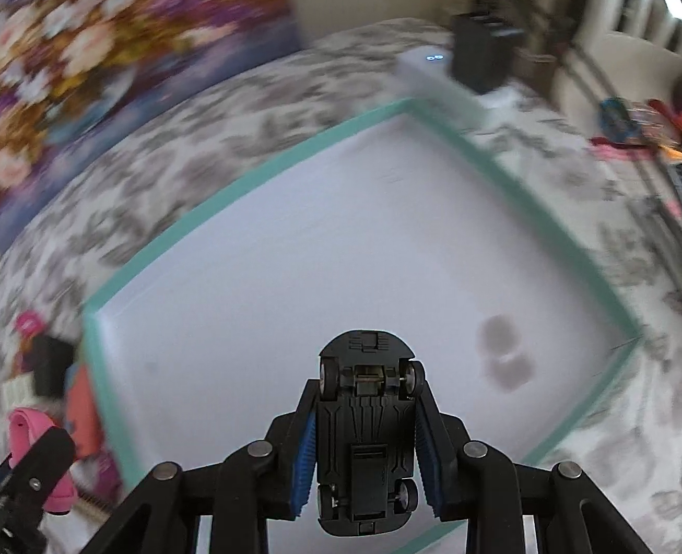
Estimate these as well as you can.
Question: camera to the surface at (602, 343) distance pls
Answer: I'd say 150 millimeters.

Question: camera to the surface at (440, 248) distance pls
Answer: I'd say 192 millimeters.

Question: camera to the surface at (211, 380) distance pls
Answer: I'd say 177 millimeters.

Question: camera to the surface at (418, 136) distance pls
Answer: I'd say 230 millimeters.

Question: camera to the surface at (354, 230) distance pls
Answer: I'd say 205 millimeters.

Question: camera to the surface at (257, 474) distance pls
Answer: I'd say 65 millimeters.

